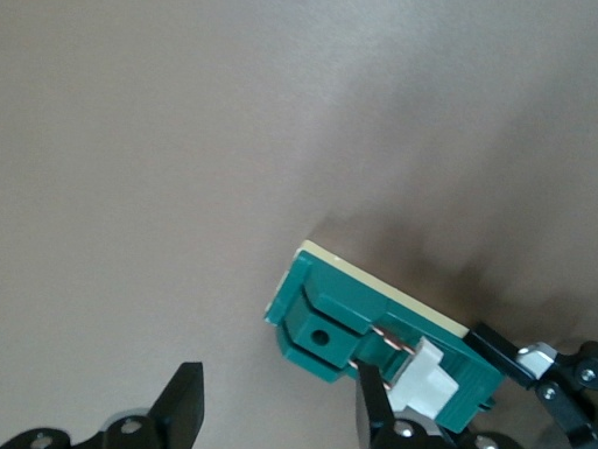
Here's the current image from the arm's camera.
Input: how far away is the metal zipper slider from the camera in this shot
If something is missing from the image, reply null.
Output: null
Input: How much distance separates the camera from the white slider? If something is missing from the image, reply null.
Output: 207 mm
